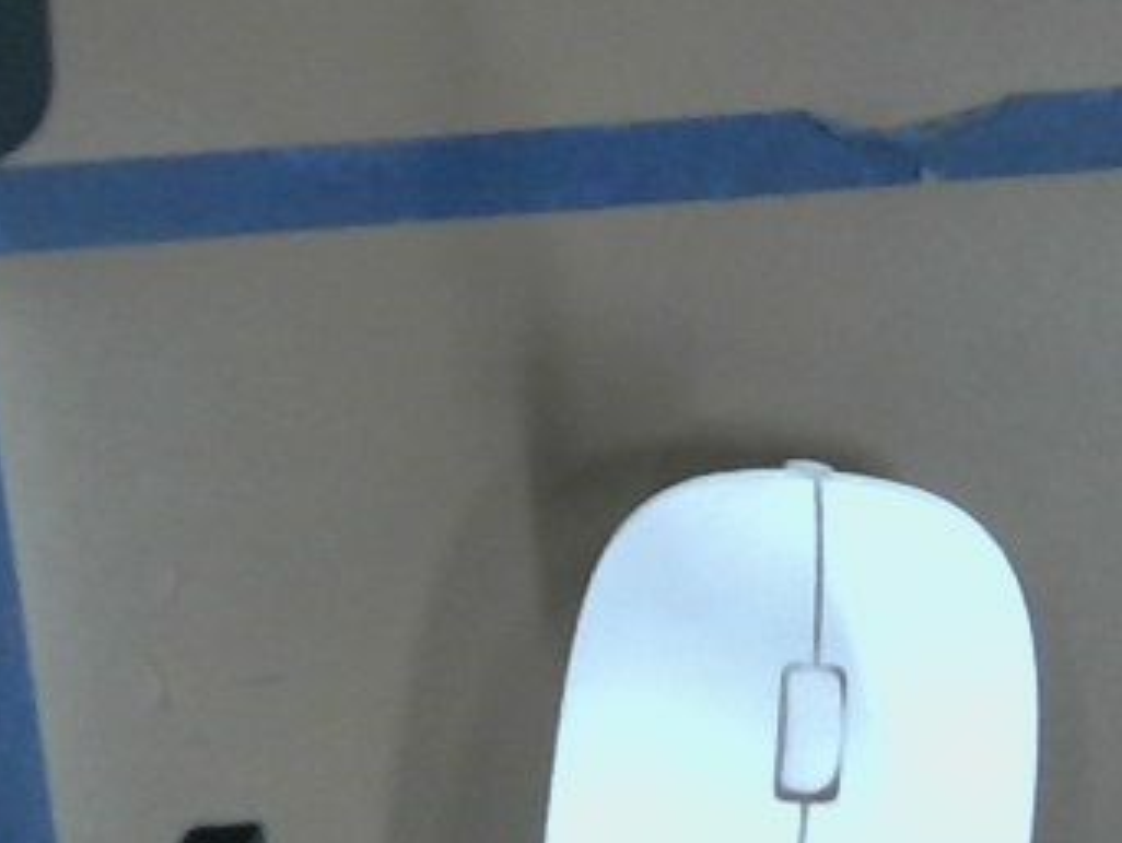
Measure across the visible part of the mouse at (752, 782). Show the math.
Physical size ≈ 5.5 cm
Edge pixels: (556, 760), (1032, 814)
Size in pixels = √((1032 - 556)² + (814 - 760)²) = 479 px
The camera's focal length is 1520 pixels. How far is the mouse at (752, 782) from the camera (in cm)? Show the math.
Depth = focal length · physical size / size in pixels = 1520 · 5.5 / 479 = 17.5 cm
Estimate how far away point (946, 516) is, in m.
0.175
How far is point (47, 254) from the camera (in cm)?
17.3
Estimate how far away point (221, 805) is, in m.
0.189
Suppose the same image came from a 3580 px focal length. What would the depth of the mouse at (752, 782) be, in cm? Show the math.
Depth = focal length · physical size / size in pixels = 3580 · 5.5 / 479 = 41.1 cm
